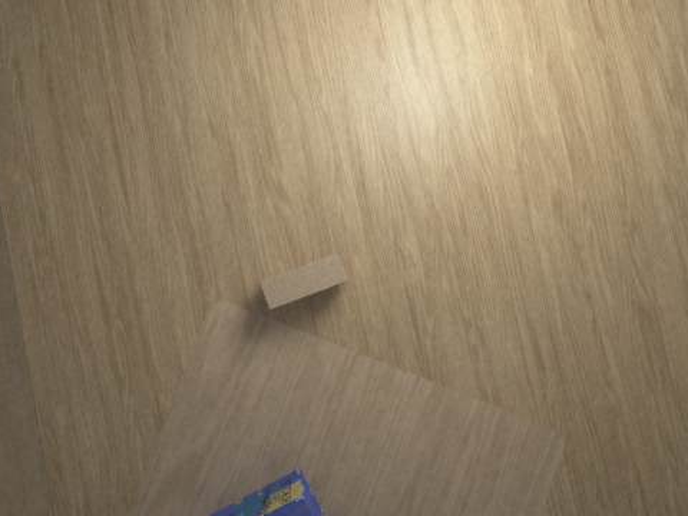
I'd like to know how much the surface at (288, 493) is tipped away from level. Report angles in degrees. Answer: About 89 degrees.
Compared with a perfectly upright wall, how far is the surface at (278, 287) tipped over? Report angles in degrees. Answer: About 90 degrees.
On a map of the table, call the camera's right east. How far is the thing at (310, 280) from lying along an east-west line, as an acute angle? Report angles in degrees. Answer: About 21 degrees.
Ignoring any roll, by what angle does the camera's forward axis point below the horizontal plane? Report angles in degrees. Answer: About 84 degrees.
